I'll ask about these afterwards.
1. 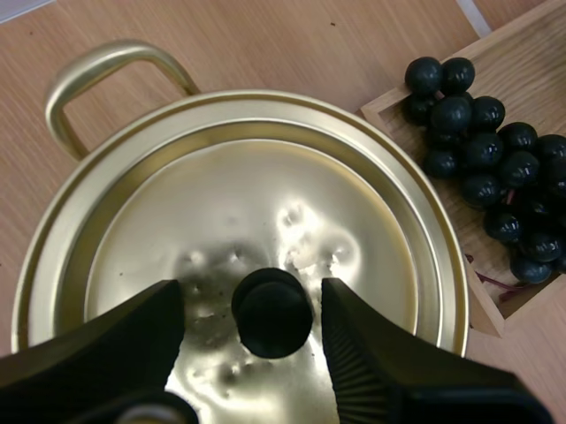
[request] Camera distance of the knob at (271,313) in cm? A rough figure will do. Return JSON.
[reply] {"result_cm": 11}
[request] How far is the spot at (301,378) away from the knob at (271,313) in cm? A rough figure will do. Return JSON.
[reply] {"result_cm": 4}
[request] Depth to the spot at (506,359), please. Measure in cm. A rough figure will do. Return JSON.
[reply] {"result_cm": 23}
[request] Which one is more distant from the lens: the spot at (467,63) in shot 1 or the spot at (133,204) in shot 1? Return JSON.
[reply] {"result": "spot at (467,63) in shot 1"}
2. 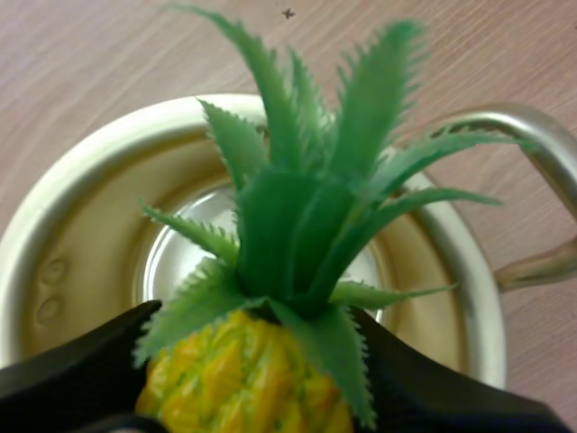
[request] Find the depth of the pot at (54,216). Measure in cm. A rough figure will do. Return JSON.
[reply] {"result_cm": 11}
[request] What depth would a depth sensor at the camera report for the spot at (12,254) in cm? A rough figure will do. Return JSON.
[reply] {"result_cm": 11}
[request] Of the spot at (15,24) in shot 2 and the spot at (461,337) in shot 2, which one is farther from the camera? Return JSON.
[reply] {"result": "spot at (15,24) in shot 2"}
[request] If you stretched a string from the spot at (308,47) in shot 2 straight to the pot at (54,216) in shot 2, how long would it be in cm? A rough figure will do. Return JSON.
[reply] {"result_cm": 13}
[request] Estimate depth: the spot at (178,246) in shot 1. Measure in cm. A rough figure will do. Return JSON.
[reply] {"result_cm": 13}
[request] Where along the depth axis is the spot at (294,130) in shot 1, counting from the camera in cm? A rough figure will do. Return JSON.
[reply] {"result_cm": 14}
